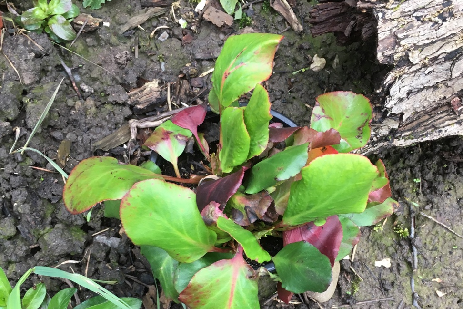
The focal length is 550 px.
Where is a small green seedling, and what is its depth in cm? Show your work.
Pixel: (50, 16)
Edge pixels: (33, 6), (75, 34)
Span in pixels = √((75 - 33)² + (34 - 6)²) = 50 px
Physical span ≈ 6.4 cm
Depth = focal length · physical span / span in pixels = 550 · 6.4 / 50 = 70.4 cm
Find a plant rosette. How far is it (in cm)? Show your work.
Pixel: (243, 196)
Edge pixels: (137, 244), (369, 136)
Span in pixels = √((369 - 137)² + (244 - 136)²) = 256 px
Physical span ≈ 25.3 cm
Depth = focal length · physical span / span in pixels = 550 · 25.3 / 256 = 54.4 cm
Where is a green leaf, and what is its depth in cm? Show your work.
Pixel: (101, 181)
Edge pixels: (63, 195), (152, 171)
Span in pixels = √((152 - 63)² + (195 - 171)²) = 92 px
Physical span ≈ 9.0 cm
Depth = focal length · physical span / span in pixels = 550 · 9.0 / 92 = 53.8 cm
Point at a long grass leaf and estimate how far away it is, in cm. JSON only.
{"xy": [100, 293], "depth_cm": 54.0}
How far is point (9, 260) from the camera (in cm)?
62.2
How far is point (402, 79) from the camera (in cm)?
59.4
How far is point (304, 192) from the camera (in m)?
0.506
